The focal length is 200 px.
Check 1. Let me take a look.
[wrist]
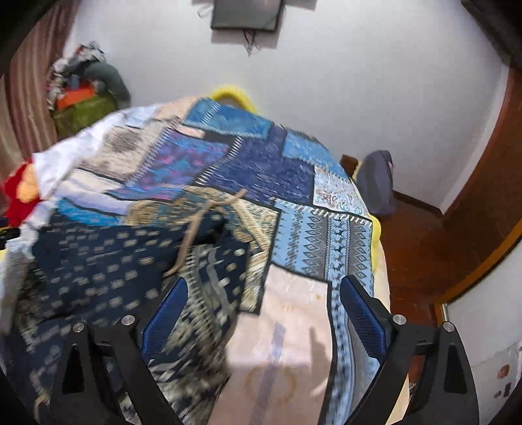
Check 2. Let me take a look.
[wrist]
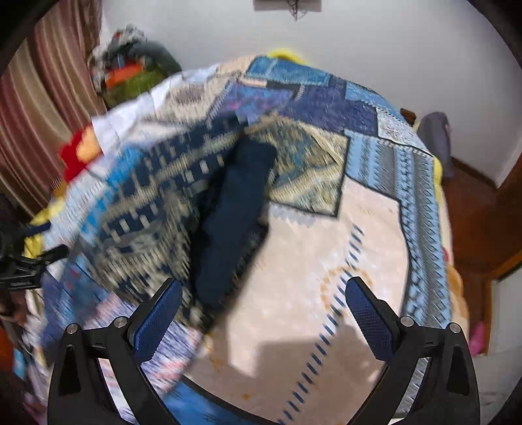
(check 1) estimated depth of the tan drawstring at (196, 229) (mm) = 246
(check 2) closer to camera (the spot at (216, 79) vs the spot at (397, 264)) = spot at (397, 264)
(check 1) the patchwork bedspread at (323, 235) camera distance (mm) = 321
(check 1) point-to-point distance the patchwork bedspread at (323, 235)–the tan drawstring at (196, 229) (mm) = 201
